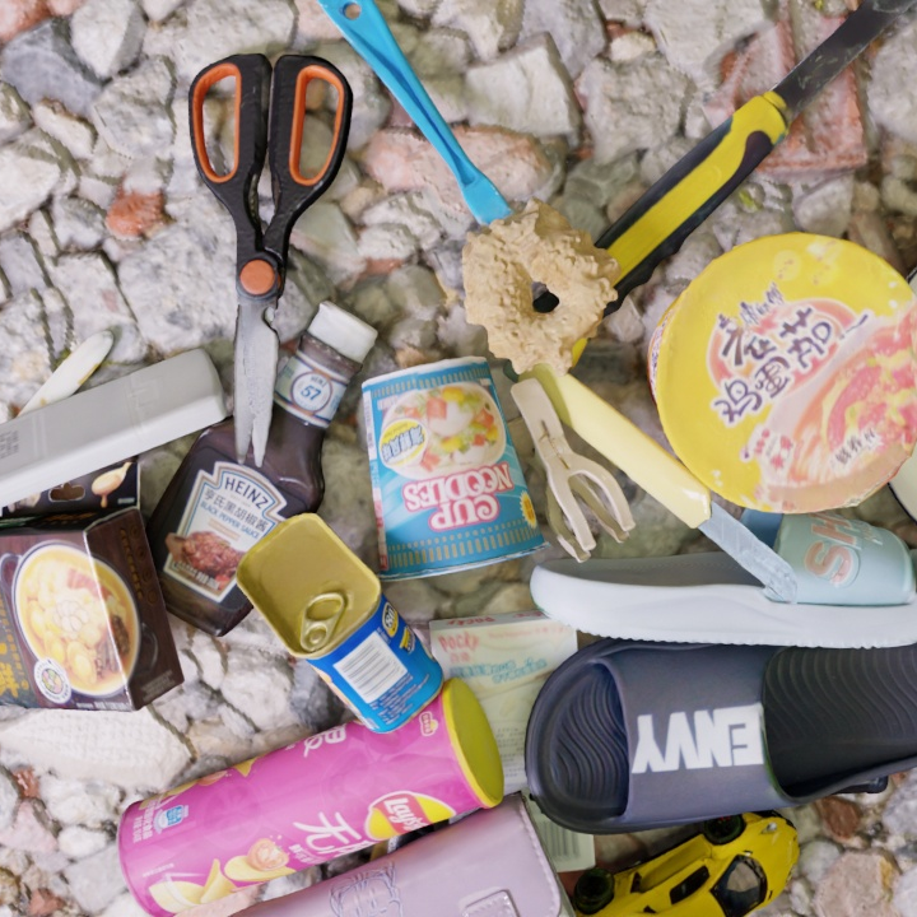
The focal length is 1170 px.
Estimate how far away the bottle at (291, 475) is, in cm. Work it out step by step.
Edge pixels: (361, 319), (169, 610)
Actual size across the view ≈ 19.7 cm
Size in pixels = √((361 − 169)² + (610 − 319)²) = 349 px
Distance from the camera = focal length × actual size ÷ size in pixels = 1170 × 19.7 ÷ 349 = 66.0 cm
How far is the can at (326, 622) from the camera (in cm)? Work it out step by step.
Edge pixels: (265, 535), (418, 713)
Actual size across the view ≈ 12.6 cm
Size in pixels = √((418 − 265)² + (713 − 535)²) = 235 px
Distance from the camera = focal length × actual size ÷ size in pixels = 1170 × 12.6 ÷ 235 = 62.7 cm
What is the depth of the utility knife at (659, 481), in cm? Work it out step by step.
Edge pixels: (521, 377), (794, 602)
Actual size across the view ≈ 18.7 cm
Size in pixels = √((794 − 521)² + (602 − 377)²) = 354 px
Distance from the camera = focal length × actual size ÷ size in pixels = 1170 × 18.7 ÷ 354 = 61.8 cm
